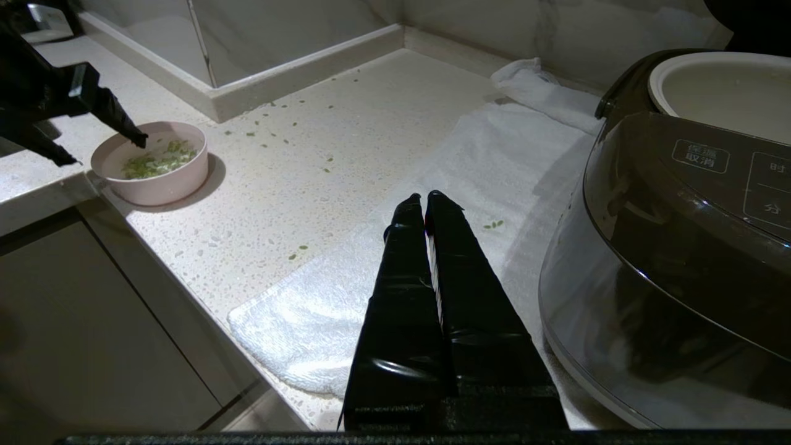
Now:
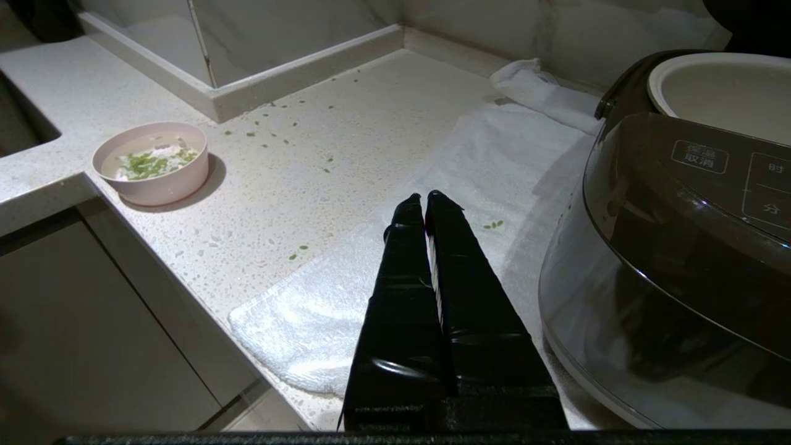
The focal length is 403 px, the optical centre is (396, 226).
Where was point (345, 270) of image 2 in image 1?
[345, 270]
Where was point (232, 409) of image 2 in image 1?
[232, 409]
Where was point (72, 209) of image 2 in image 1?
[72, 209]
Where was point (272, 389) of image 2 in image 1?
[272, 389]
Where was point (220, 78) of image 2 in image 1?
[220, 78]
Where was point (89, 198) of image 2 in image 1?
[89, 198]
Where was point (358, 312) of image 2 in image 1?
[357, 312]
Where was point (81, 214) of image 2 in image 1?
[81, 214]
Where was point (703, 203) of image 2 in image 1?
[704, 202]
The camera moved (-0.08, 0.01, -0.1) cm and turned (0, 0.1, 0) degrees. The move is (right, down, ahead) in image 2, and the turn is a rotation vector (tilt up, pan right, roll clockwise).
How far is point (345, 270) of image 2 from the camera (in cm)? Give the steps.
In image 1: (345, 270)
Lens distortion: small
Corrected for the turn = (345, 270) rotated by (0, -0.1, 0) degrees = (344, 270)
Parallax in x = 344 - 345 = -1 px, too small to triangulate
Depth ~ 38.7 cm
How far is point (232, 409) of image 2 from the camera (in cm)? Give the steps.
In image 1: (232, 409)
Lens distortion: small
Corrected for the turn = (232, 409) rotated by (0, -0.1, 0) degrees = (231, 409)
Parallax in x = 231 - 232 = -1 px, too small to triangulate
Depth ~ 102.0 cm
